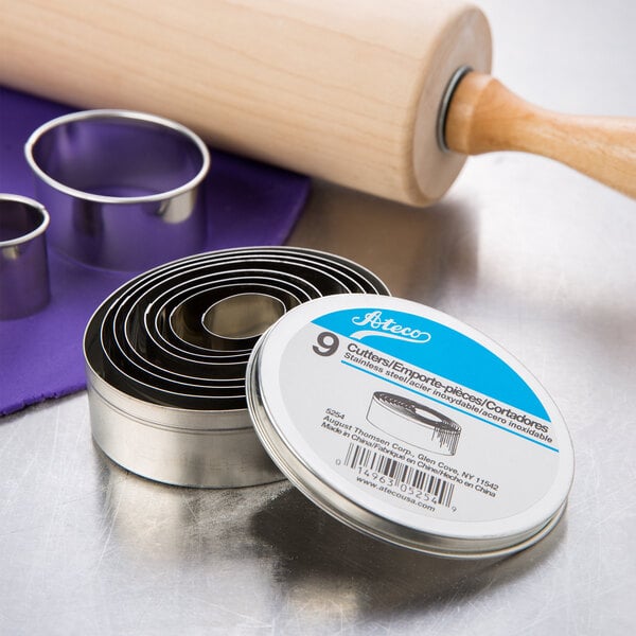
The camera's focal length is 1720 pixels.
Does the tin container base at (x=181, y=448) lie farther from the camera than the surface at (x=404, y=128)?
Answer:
no
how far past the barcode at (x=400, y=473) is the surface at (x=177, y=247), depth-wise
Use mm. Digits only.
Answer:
142
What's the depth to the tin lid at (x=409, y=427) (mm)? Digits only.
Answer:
561
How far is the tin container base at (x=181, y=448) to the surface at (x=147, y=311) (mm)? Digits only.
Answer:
55
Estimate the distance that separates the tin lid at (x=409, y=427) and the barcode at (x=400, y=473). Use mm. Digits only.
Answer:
19
